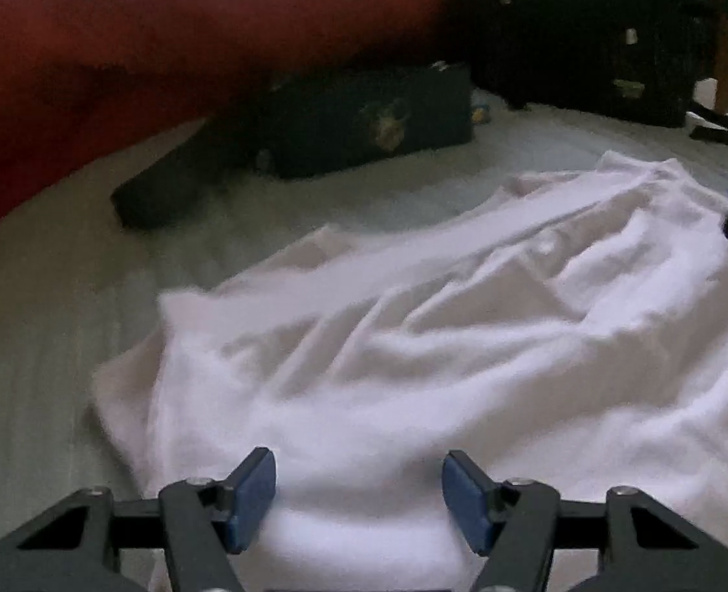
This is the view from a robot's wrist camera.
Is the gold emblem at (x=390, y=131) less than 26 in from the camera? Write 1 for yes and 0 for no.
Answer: 1
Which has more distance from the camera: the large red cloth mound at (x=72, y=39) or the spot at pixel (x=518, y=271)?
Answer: large red cloth mound at (x=72, y=39)
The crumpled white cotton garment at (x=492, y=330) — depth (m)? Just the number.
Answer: 0.219
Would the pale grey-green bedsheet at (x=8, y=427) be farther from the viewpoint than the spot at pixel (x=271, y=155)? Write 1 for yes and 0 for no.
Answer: 0
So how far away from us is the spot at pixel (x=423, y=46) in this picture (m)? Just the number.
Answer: 0.639
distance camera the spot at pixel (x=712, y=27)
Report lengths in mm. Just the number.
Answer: 844
